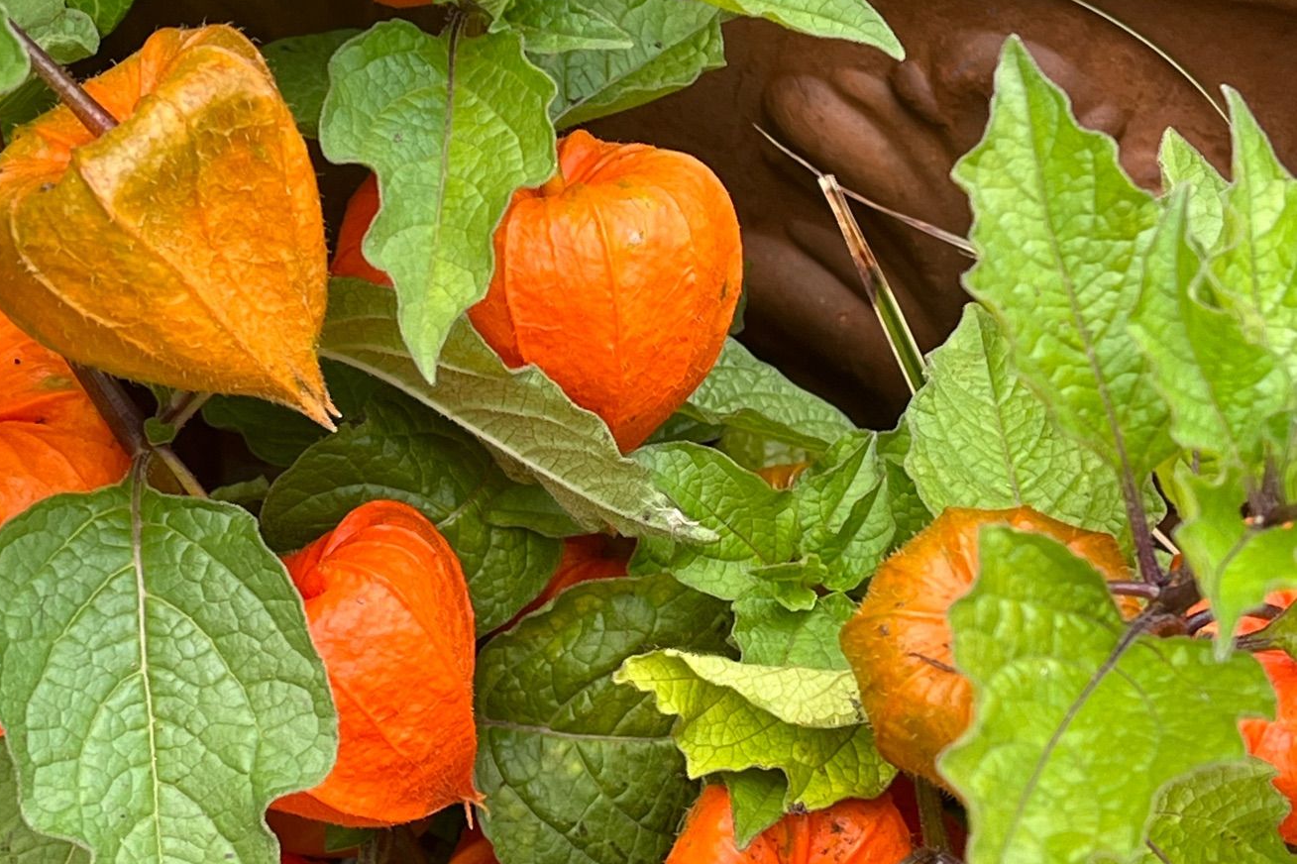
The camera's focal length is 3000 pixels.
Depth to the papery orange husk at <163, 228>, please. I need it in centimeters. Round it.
around 38 centimeters
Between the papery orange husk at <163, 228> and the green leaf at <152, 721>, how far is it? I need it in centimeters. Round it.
around 7 centimeters
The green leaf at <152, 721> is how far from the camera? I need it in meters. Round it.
around 0.40 meters
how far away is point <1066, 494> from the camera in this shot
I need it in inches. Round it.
around 17 inches
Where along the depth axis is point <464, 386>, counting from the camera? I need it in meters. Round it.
around 0.43 meters
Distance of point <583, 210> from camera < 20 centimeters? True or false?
false
